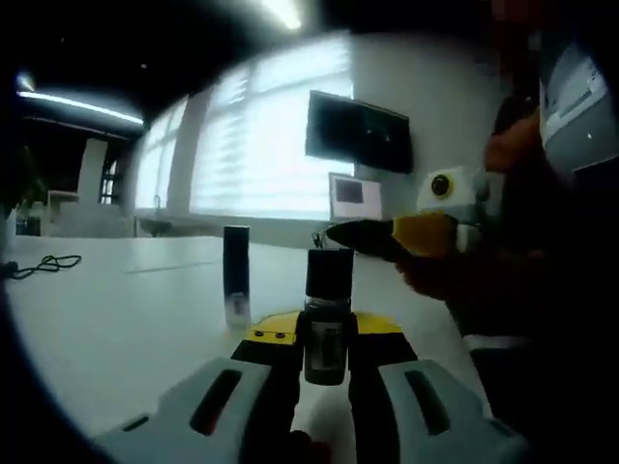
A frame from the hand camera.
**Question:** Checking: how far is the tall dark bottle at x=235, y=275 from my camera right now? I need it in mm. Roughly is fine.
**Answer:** 212

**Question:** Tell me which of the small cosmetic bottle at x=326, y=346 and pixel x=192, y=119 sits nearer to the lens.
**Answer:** small cosmetic bottle at x=326, y=346

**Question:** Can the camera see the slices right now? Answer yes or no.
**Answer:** No

